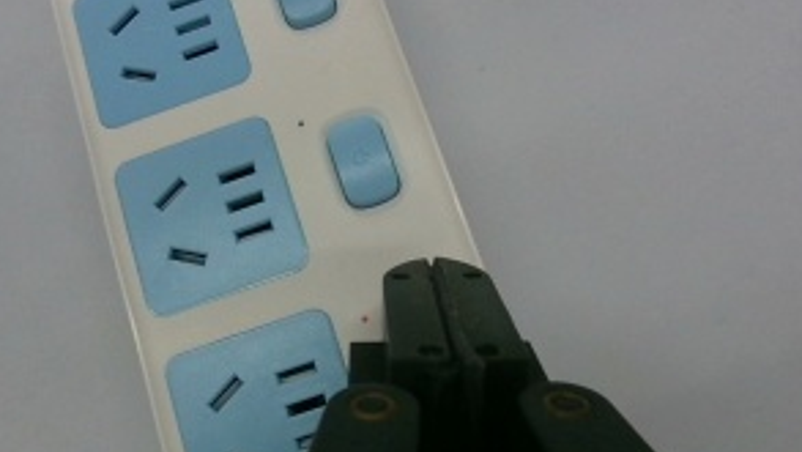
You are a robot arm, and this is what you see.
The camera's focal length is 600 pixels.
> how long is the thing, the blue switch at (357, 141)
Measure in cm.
about 1.9 centimeters
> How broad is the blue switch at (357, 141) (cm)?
about 1.1 centimeters
